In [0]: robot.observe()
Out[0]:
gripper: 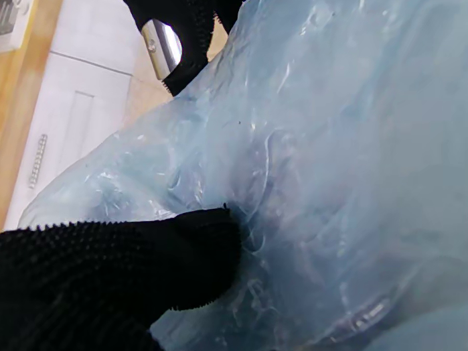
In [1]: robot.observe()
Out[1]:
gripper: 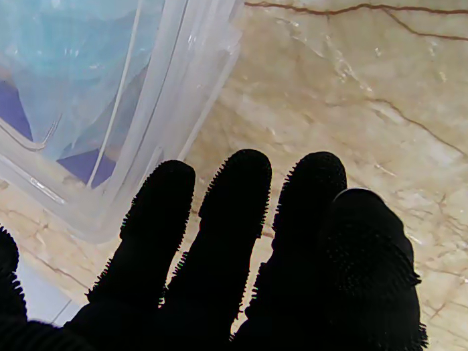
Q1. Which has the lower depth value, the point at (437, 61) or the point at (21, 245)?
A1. point at (437, 61)

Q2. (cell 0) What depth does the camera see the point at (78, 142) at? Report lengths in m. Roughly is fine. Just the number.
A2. 0.49

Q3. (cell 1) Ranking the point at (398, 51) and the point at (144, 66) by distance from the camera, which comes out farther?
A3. point at (144, 66)

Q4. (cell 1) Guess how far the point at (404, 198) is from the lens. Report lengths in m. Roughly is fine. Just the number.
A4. 0.19

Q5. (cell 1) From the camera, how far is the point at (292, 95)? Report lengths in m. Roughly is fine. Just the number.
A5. 0.18

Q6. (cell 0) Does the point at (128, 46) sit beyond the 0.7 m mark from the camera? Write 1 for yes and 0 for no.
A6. 0

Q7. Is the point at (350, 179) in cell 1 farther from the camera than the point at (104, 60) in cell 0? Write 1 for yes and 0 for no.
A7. 0

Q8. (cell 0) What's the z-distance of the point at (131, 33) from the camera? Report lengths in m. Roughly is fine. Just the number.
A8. 0.57

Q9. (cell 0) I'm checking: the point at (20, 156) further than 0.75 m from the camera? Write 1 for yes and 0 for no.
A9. 0

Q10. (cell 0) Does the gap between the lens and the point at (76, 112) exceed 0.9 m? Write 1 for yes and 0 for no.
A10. 0

